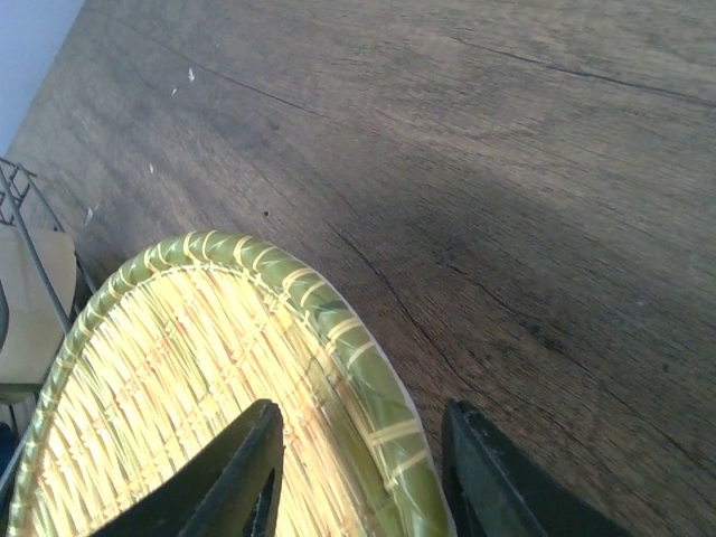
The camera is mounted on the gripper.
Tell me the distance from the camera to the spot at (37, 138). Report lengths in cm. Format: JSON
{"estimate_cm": 49.9}
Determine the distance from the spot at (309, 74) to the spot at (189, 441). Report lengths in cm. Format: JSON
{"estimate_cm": 17.6}
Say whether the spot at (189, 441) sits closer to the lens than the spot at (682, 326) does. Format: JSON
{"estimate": false}
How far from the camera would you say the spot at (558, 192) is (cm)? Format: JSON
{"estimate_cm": 13.0}
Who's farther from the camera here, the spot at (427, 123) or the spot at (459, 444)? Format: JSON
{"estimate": "spot at (427, 123)"}
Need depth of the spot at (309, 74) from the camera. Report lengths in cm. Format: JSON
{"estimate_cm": 22.0}
